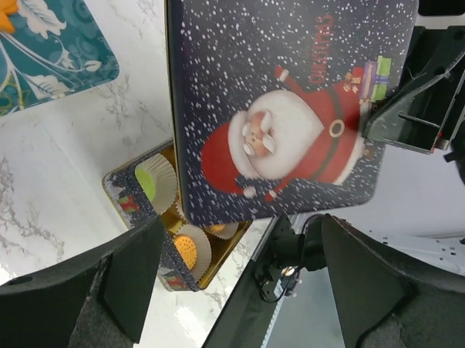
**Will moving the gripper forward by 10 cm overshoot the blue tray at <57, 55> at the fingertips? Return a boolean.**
false

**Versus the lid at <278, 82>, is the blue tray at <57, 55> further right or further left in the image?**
left

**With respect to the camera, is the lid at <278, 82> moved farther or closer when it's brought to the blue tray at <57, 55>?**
farther

